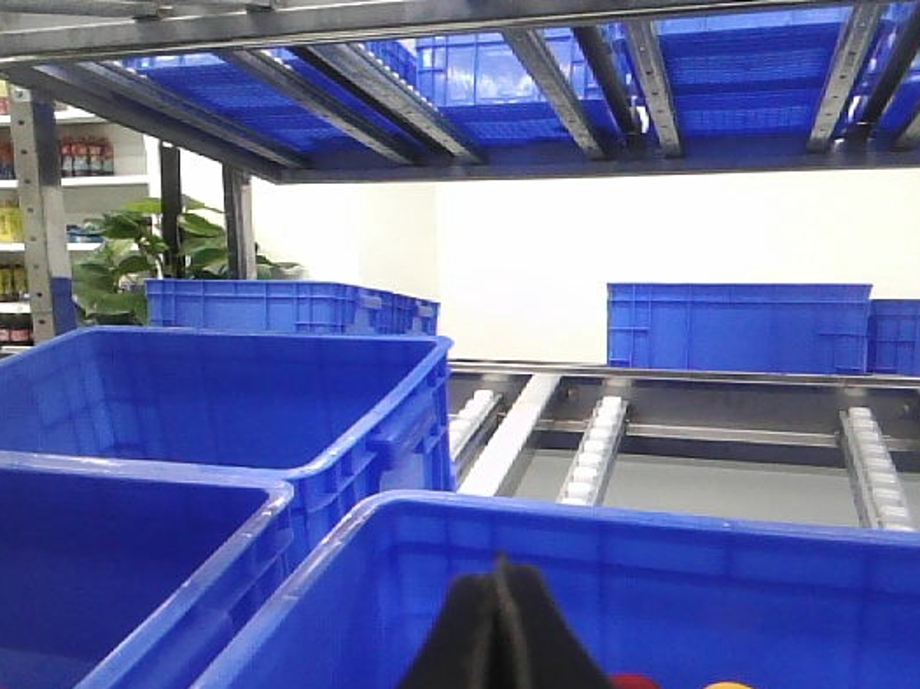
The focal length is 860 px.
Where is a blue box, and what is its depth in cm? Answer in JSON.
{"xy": [891, 646], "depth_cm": 47.0}
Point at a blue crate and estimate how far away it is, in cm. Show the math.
Position in the image: (793, 327)
Opposite edges: (610, 324), (867, 330)
Span in the image = sqrt((867 - 610)^2 + (330 - 324)^2) = 257 px
Real span: about 41.4 cm
Distance = focal length * real span / span in the image = 860 * 41.4 / 257 = 138.5 cm
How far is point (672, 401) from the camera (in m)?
1.156
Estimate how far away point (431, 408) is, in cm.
78.1
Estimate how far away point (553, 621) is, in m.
0.095
